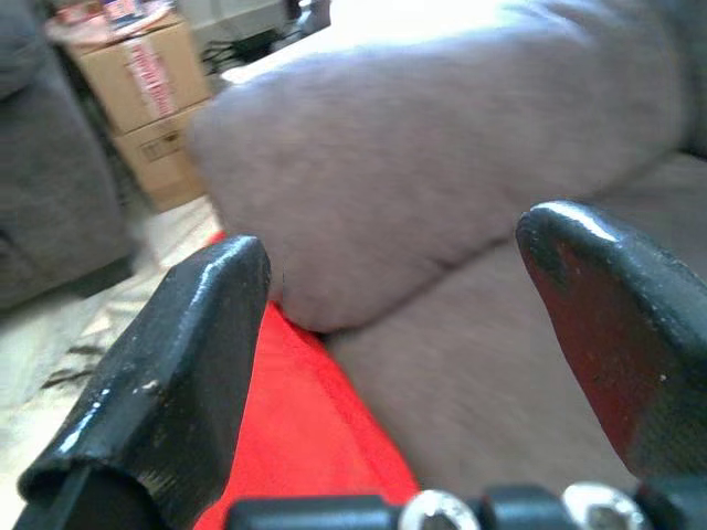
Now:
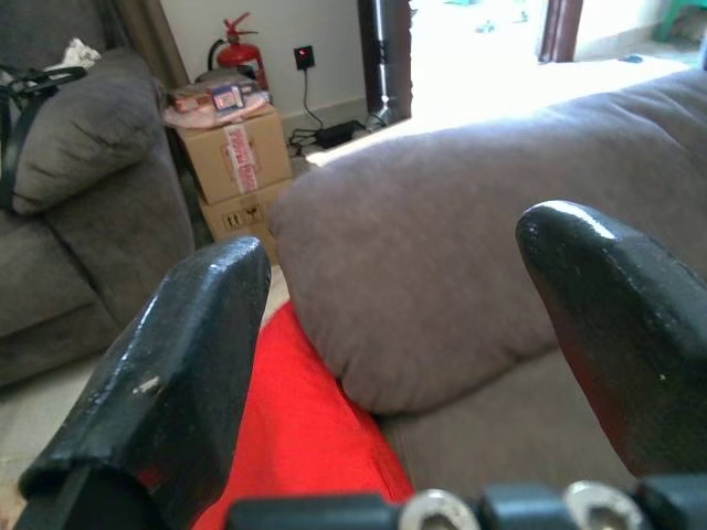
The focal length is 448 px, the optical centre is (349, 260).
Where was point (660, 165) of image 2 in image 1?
[575, 68]
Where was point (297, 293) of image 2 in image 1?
[228, 223]
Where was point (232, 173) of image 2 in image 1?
[142, 96]
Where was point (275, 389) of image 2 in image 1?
hidden
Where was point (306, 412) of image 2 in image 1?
hidden
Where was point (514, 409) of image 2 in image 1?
[445, 313]
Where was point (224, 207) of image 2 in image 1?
[139, 135]
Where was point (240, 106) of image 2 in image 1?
[137, 16]
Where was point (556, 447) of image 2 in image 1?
[483, 343]
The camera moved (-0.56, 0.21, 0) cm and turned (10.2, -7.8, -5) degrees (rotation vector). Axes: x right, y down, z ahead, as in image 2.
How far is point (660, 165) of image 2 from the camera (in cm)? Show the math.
In image 1: (575, 68)
Lens distortion: small
Without the rotation = (575, 68) rotated by (-10.2, 7.8, 5) degrees = (655, 168)
Disparity in x = 655 − 660 = -5 px, too small to triangulate
Depth ≈ 45.1 cm
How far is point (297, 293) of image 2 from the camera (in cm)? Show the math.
In image 1: (228, 223)
Lens distortion: small
Without the rotation = (228, 223) rotated by (-10.2, 7.8, 5) degrees = (292, 295)
Disparity in x = 292 − 297 = -5 px, too small to triangulate
Depth ≈ 40.3 cm
